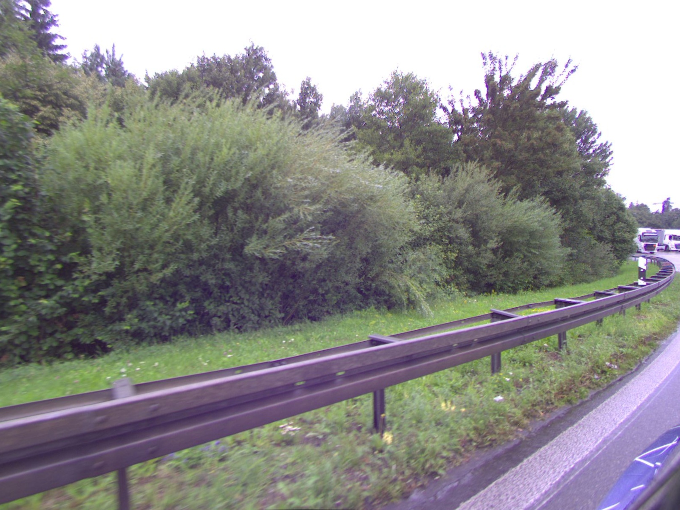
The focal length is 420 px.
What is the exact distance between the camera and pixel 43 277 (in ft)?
20.0

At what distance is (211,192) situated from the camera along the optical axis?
280 inches

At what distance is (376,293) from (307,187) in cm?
434

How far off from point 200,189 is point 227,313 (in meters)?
2.42

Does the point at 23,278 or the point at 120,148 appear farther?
the point at 120,148

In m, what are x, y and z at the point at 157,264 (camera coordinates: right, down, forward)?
(-2.88, 0.15, 6.46)

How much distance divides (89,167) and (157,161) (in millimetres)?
1124

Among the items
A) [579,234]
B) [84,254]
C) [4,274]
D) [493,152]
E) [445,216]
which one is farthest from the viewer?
[579,234]

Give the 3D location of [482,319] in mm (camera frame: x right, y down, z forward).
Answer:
(2882, 1269, 8849)

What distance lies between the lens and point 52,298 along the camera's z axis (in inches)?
238

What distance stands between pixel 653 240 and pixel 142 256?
8473 centimetres

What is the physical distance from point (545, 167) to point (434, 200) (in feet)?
32.6

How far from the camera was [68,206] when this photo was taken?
6.60m

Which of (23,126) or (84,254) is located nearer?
(23,126)

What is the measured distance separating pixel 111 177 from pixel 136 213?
3.08ft

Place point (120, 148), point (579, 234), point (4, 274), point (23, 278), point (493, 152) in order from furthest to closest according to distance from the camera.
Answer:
point (579, 234) > point (493, 152) > point (120, 148) > point (23, 278) > point (4, 274)

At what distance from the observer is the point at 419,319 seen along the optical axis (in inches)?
350

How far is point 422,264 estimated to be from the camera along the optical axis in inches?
438

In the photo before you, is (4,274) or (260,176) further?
(260,176)

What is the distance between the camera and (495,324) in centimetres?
829

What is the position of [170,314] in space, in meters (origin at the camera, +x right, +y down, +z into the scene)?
(-2.96, 1.01, 7.19)

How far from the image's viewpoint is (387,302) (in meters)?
10.9

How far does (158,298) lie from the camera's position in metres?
7.21
